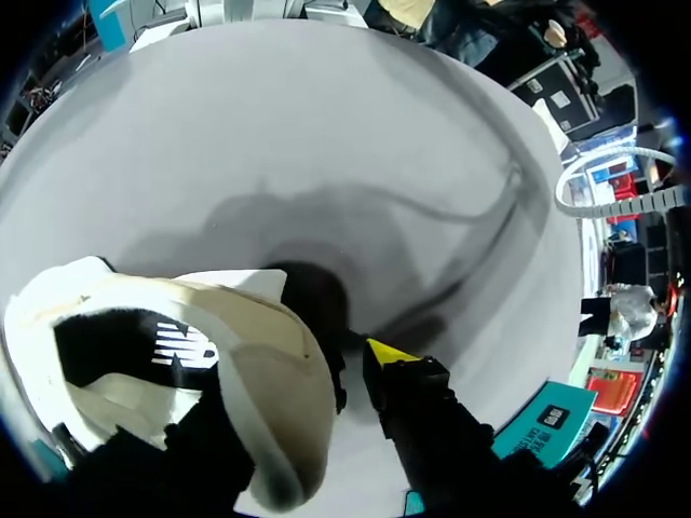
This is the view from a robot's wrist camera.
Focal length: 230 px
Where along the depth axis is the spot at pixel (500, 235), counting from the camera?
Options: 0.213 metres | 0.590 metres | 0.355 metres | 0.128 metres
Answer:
0.213 metres
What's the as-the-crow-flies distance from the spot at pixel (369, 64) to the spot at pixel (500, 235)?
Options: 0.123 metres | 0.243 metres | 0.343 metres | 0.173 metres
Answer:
0.243 metres
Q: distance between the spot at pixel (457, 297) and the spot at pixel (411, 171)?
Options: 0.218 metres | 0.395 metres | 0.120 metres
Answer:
0.120 metres
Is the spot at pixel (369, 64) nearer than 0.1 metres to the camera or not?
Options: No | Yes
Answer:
No
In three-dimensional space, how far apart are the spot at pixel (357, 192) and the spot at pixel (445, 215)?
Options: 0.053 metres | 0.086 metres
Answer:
0.086 metres
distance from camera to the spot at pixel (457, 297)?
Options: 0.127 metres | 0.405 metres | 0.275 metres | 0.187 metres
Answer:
0.187 metres
